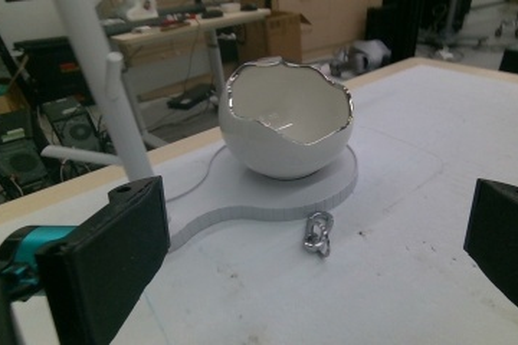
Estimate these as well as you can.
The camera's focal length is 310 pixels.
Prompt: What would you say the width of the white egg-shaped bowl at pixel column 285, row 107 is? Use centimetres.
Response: 12.5 centimetres

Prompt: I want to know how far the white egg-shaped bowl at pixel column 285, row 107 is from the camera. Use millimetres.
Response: 365 millimetres

